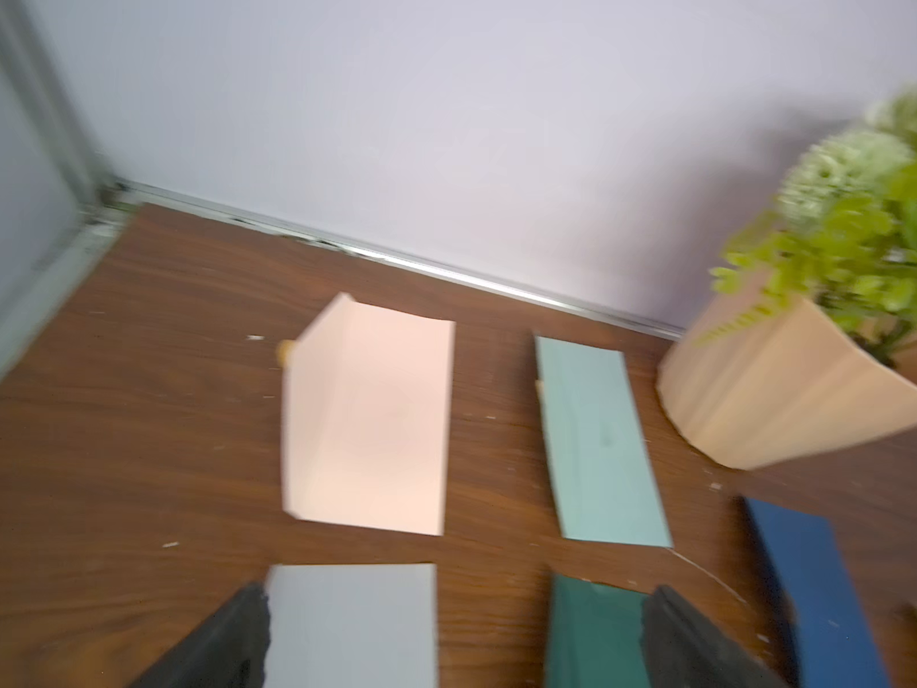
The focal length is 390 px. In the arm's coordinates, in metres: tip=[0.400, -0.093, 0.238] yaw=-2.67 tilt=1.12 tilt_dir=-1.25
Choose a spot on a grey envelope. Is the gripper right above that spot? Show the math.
Grey envelope: pixel (351, 625)
Where the gripper would land: (361, 644)
Gap right in the image ≈ -0.008 m
Gap up in the image ≈ 0.010 m
Image right, in the arm's axes = (cos(yaw), sin(yaw)) = (cos(-2.67), sin(-2.67)) = (-0.891, -0.454)
Image up, in the arm's axes = (-sin(yaw), cos(yaw)) = (0.454, -0.891)
Move = gap right × image right + gap up × image up = -0.008 × (-0.891, -0.454) + 0.010 × (0.454, -0.891) = (0.012, -0.005) m
Goal = tip + move = (0.400, -0.093) + (0.012, -0.005) = (0.412, -0.098) m
Distance to move = √(0.012² + (-0.005)²) = 0.013 m
Lined up (within 0.02 m)? 0.013 < 0.02, so yes
